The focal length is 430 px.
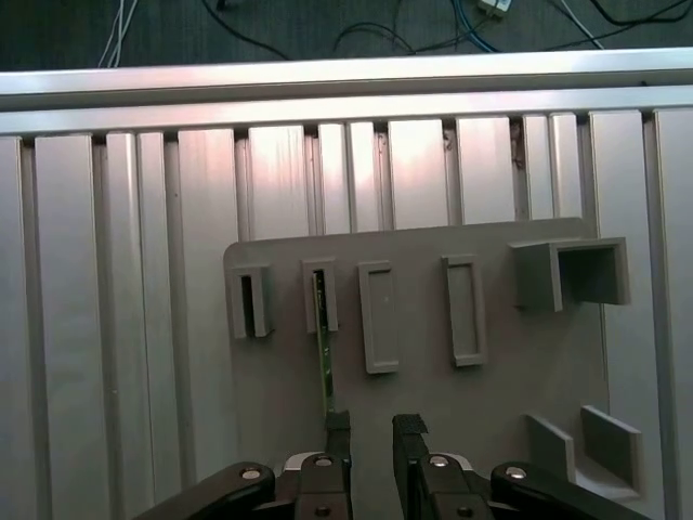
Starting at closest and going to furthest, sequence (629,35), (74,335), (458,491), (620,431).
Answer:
(458,491) < (620,431) < (74,335) < (629,35)

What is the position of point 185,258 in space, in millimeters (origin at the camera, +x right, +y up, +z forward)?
(-89, 4, 240)

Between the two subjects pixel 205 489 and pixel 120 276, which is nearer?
pixel 205 489

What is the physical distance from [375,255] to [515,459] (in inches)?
5.46

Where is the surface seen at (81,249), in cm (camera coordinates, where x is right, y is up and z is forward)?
(-14.7, 0.9, 23.8)

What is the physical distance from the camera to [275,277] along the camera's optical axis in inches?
9.23

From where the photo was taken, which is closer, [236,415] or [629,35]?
[236,415]

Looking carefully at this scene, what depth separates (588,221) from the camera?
246mm

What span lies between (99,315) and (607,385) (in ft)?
0.958

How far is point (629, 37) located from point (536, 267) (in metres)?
1.291

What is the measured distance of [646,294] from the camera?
248mm

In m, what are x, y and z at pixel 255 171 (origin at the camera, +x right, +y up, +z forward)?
(-0.051, 0.053, 0.242)

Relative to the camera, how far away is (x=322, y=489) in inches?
3.85

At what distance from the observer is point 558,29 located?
1121mm

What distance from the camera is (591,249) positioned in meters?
0.217

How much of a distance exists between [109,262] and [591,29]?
134.3 cm

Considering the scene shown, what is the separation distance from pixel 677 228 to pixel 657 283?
0.035 meters

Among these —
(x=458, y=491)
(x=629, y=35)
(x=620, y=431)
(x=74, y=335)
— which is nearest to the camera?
(x=458, y=491)

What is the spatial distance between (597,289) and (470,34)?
1099mm

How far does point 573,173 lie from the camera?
248mm

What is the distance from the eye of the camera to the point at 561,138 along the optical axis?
9.78 inches

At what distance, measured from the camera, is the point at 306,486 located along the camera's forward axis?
9.9 cm
